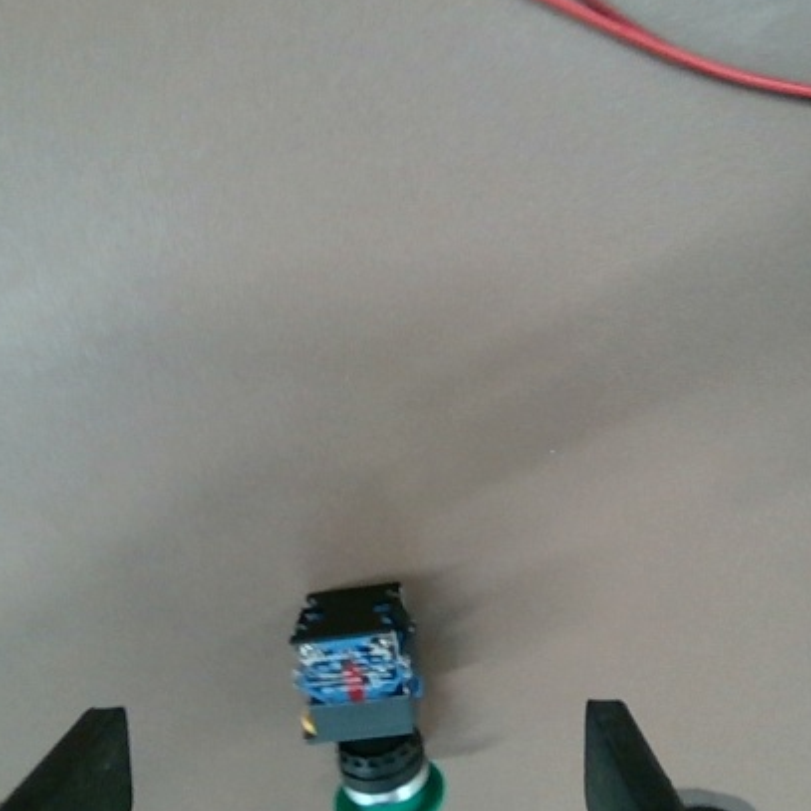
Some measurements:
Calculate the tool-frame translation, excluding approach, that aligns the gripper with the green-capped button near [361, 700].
0.5 cm to the left, then 2.7 cm down.
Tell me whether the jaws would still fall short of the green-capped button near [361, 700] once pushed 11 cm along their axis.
No.
